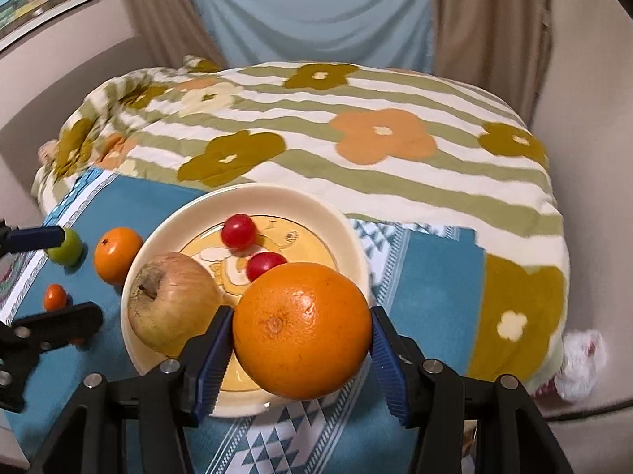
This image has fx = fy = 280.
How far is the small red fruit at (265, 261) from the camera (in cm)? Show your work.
True span ≈ 3.0 cm
Opposite edges: (245, 272), (279, 254)
Span in the image = √((279 − 245)² + (272 − 254)²) = 38 px
Depth = focal length × true span / span in the image = 280 × 3.0 / 38 = 22.1 cm
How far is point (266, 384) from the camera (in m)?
0.092
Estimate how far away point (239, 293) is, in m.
0.218
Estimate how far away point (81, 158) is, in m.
0.823
